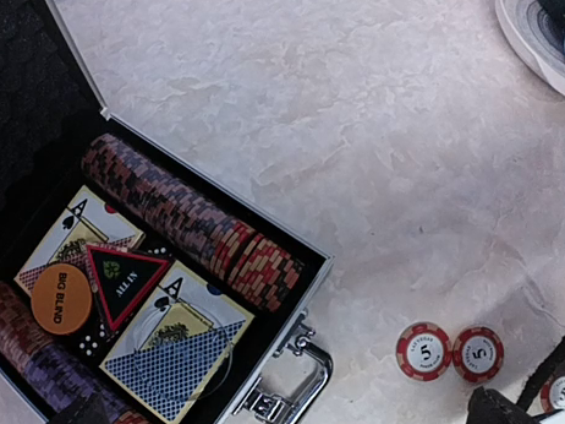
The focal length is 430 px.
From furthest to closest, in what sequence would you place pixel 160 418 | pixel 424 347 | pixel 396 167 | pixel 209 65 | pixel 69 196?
pixel 209 65 → pixel 396 167 → pixel 69 196 → pixel 424 347 → pixel 160 418

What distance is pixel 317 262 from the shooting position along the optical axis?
274mm

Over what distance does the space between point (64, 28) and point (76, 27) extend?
226 millimetres

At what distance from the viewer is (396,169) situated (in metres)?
0.324

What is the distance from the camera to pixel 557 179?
0.318m

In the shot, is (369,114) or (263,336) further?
(369,114)

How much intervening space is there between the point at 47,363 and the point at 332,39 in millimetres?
348

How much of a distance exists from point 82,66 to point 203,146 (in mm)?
118

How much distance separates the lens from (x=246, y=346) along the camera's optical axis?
0.256 m

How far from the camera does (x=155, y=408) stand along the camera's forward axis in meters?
0.244

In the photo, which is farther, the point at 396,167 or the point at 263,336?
the point at 396,167

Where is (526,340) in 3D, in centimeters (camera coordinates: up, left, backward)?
(-9.4, -17.9, -27.4)

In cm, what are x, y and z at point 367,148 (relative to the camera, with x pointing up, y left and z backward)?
(4.9, -6.6, -33.1)

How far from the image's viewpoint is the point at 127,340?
25.6cm

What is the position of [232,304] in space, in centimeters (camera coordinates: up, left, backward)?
(-5.8, 3.1, -26.8)

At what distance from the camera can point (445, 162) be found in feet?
1.068

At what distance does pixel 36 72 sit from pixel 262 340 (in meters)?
0.216

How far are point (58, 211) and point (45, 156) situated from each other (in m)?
0.042

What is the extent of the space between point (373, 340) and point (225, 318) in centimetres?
10.1

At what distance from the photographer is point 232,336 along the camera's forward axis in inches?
10.19

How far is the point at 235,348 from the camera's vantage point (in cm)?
25.6

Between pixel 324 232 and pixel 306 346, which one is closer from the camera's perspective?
pixel 306 346

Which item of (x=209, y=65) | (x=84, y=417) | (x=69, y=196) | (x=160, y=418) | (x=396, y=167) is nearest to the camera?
(x=84, y=417)
